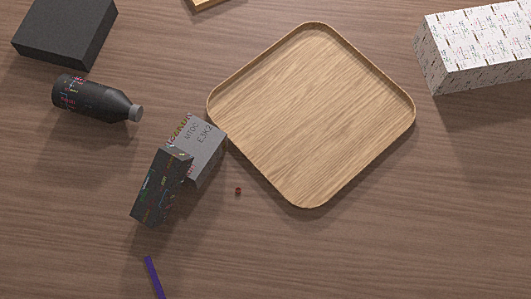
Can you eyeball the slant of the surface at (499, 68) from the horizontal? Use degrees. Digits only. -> 90
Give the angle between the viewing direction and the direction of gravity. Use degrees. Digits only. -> 23
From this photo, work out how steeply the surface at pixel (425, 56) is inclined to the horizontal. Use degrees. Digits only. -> 90
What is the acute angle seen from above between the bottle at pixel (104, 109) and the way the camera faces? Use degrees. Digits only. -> 74
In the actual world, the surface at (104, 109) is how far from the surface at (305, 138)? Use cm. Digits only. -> 35
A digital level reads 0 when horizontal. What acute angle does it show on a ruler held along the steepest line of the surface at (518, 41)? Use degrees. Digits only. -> 0
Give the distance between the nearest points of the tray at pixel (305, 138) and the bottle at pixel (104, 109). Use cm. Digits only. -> 11
